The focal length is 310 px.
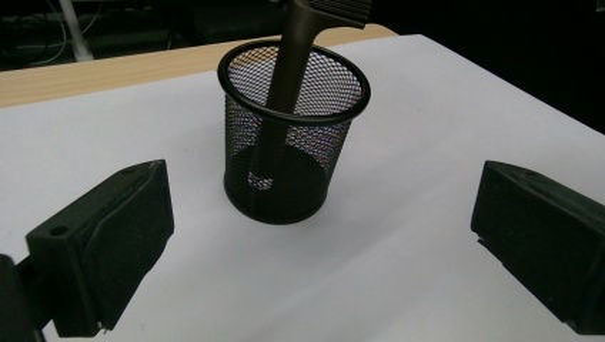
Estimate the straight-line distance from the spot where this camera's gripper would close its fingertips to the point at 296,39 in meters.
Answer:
0.078

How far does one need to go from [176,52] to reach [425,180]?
0.347 m

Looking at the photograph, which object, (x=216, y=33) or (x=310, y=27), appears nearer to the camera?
(x=310, y=27)

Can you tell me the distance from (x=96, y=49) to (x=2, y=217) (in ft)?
5.298

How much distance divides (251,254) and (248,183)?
0.157ft

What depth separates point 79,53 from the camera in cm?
133.9

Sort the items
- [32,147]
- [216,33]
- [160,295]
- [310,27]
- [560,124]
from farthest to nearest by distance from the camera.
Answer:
[216,33]
[560,124]
[32,147]
[160,295]
[310,27]

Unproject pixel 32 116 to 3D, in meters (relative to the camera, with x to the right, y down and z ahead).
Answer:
(-0.227, -0.046, 0.258)

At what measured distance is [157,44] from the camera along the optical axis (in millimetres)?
1583

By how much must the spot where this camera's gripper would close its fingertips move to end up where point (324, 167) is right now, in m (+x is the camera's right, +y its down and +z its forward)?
(0.004, -0.004, 0.089)

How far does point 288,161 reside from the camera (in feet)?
0.598

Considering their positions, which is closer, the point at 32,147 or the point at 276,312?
the point at 276,312

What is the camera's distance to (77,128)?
0.842 ft

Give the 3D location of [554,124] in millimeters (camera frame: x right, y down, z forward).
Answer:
(334, -62, 408)

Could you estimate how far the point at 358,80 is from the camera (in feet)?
0.639

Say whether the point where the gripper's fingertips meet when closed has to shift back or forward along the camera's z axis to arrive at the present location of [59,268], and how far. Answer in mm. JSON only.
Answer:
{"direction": "back", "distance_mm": 55}

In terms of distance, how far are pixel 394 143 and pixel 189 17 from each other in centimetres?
80.9

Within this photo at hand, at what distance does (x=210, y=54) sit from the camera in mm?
415

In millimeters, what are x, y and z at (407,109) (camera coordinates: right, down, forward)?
(124, -74, 367)

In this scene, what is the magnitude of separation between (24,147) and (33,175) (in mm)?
34

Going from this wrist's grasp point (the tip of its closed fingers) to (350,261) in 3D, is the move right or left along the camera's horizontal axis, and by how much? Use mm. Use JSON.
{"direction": "right", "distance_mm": 23}

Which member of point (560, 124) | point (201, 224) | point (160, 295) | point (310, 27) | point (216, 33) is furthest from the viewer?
point (216, 33)

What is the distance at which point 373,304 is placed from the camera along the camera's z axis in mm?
197

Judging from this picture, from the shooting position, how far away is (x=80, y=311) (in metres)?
0.059

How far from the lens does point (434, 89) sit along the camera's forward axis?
1.361 ft

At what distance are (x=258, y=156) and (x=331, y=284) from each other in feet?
0.315

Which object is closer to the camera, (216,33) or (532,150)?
(532,150)
